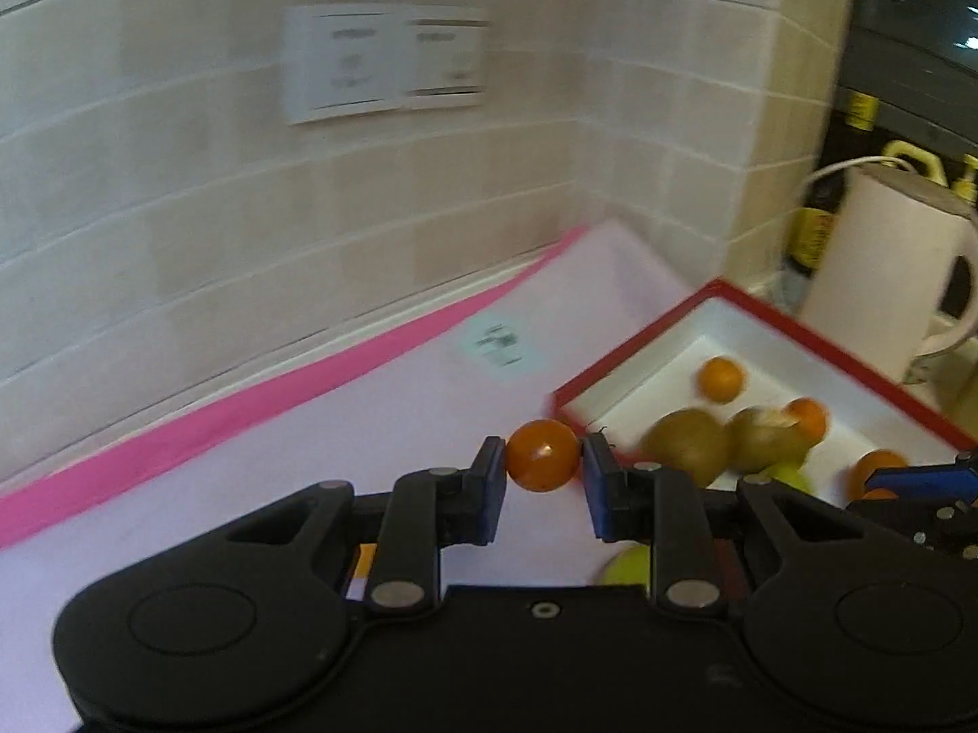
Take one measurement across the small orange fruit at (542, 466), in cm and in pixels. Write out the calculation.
Physical size ≈ 2.1 cm
Opposite edges: (542, 419), (542, 492)
Size in the image = 492 − 419 = 73 px
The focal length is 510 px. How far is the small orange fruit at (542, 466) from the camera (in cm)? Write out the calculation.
Distance = focal length × physical size / size in the image = 510 × 2.1 / 73 = 14.7 cm
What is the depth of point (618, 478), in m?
0.10
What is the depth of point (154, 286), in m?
0.26
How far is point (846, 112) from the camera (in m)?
0.54
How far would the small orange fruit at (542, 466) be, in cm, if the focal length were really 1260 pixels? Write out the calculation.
Distance = focal length × physical size / size in the image = 1260 × 2.1 / 73 = 36.2 cm
